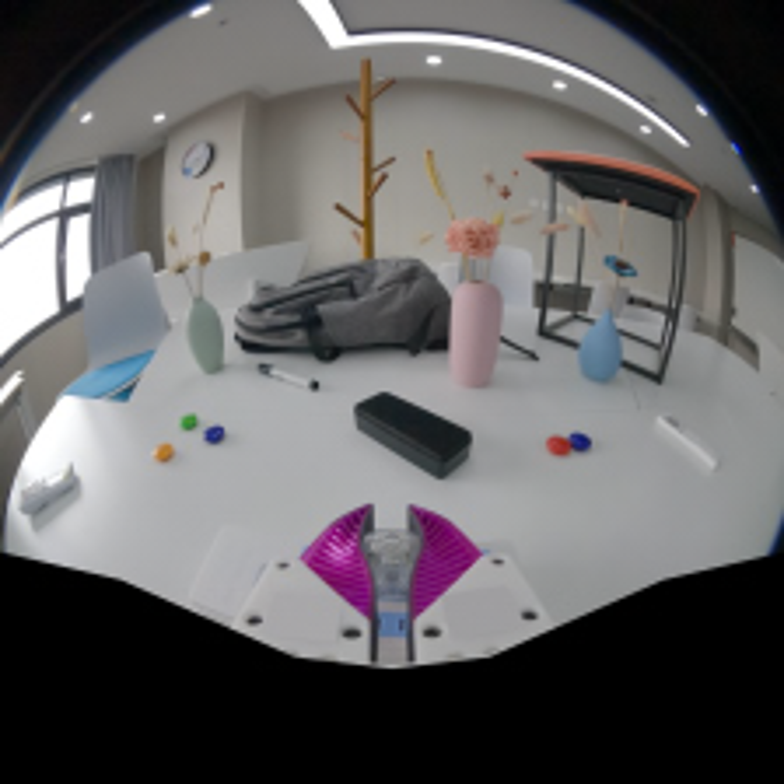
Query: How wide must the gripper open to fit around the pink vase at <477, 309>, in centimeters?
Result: Around 7.2 centimeters.
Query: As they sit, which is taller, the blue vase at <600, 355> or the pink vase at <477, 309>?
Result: The pink vase.
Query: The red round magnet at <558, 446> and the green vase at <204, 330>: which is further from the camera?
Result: The green vase.
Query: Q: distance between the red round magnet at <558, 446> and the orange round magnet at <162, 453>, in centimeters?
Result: Around 46.9 centimeters.
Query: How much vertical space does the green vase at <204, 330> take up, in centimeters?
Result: Around 13.8 centimeters.
